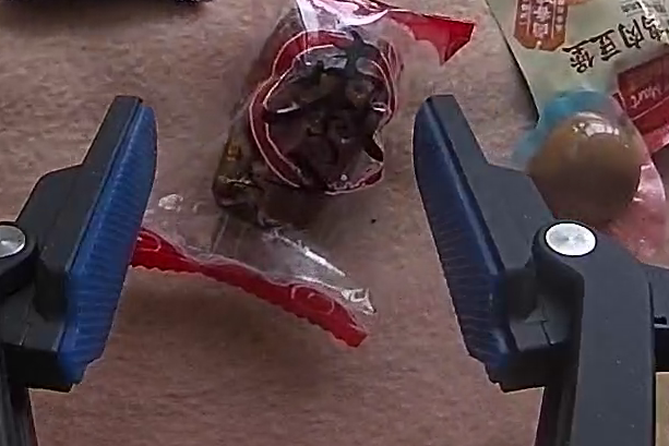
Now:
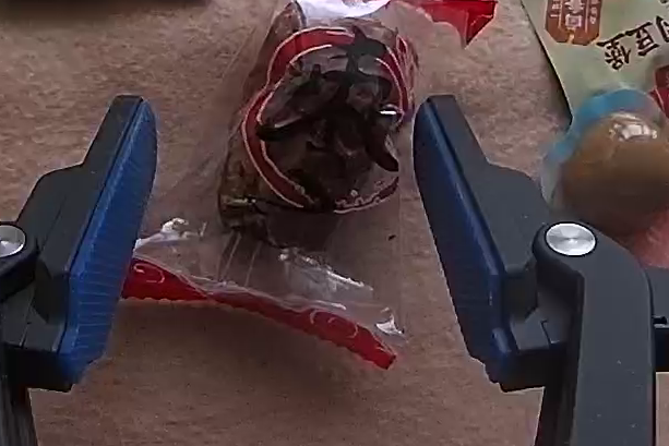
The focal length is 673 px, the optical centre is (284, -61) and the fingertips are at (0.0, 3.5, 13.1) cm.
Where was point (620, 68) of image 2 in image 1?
[584, 71]
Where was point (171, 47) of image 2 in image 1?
[170, 51]
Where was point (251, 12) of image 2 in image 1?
[242, 20]
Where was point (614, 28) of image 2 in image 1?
[579, 35]
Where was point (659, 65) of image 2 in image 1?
[621, 70]
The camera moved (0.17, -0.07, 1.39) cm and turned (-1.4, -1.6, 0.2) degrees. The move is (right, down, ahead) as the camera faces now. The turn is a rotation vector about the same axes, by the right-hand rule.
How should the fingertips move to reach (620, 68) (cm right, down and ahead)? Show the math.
Same point in image 1: (584, 71)
Lens distortion: too large to triangulate
Depth by eye ~ 14.9 cm
Right of the camera ~ 8.3 cm
Down from the camera ~ 3.2 cm
Offset = (right, down, depth) - fingertips = (8.3, 3.2, 14.9) - (0.0, 3.5, 13.1) = (8.3, -0.3, 1.8) cm
Would the fingertips close on that exact spot? no
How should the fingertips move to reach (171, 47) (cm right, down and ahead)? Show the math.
Same point in image 1: (170, 51)
Lens distortion: too large to triangulate
Depth by eye ~ 14.1 cm
Right of the camera = (x - centre x) * depth / focal length = (171 - 284) * 14.1 / 673 = -2.4 cm
Down from the camera = (y - centre y) * depth / focal length = (47 - (-61)) * 14.1 / 673 = 2.3 cm
Offset = (right, down, depth) - fingertips = (-2.4, 2.3, 14.1) - (0.0, 3.5, 13.1) = (-2.4, -1.2, 1.0) cm
Would the fingertips close on that exact spot? maybe
